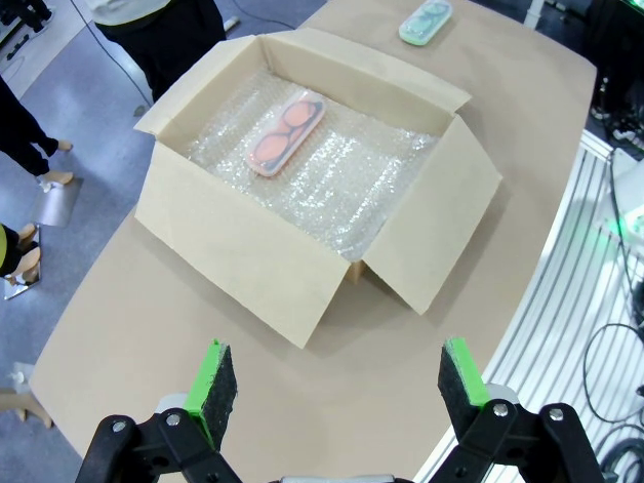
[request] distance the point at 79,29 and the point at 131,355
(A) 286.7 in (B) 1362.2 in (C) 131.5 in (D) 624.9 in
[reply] (C)
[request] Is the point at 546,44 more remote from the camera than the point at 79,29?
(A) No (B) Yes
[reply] (A)
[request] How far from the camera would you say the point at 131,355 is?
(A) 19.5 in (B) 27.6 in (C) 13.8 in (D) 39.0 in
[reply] (A)
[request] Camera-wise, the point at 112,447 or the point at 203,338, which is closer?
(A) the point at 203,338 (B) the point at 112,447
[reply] (B)
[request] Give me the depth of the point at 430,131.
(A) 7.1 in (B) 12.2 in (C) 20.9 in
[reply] (C)
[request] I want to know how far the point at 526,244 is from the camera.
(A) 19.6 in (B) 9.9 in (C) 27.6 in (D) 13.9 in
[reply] (A)
